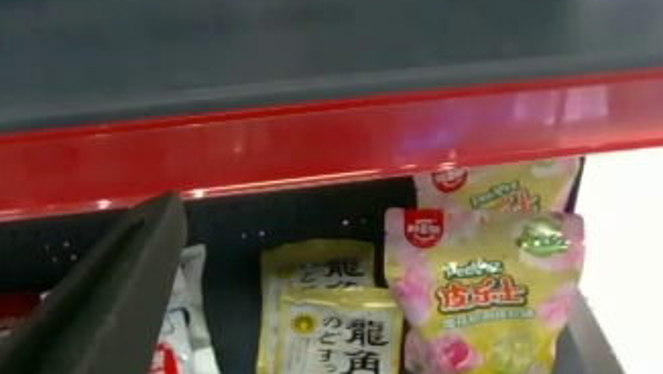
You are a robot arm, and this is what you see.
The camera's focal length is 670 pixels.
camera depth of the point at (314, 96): 32.6cm
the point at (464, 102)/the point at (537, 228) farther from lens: the point at (537, 228)
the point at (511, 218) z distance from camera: 57.4cm
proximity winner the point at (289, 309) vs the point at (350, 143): the point at (350, 143)
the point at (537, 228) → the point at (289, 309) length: 29.3cm
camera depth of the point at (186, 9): 40.8cm
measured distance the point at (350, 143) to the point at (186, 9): 14.8cm
